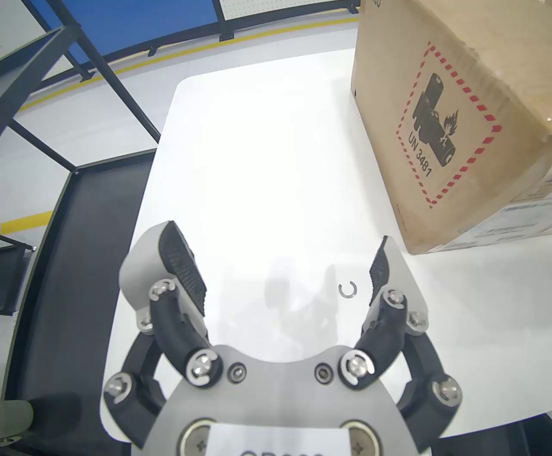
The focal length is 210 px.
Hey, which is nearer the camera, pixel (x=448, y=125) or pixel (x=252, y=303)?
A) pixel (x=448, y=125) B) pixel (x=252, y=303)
A

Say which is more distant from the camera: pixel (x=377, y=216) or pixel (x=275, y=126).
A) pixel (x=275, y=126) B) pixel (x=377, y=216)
A

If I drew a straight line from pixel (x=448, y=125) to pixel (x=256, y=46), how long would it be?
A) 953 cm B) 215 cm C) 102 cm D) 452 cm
B

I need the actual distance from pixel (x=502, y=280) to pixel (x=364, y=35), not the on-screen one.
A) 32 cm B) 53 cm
A

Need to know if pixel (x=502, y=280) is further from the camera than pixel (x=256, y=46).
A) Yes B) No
B

